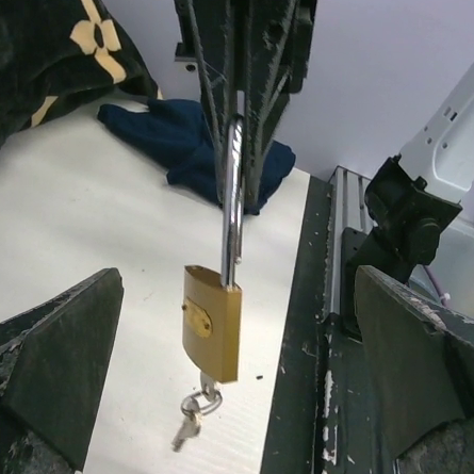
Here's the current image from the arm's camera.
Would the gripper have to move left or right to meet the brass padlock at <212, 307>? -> Left.
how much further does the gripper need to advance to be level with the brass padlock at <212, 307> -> 13 millimetres.
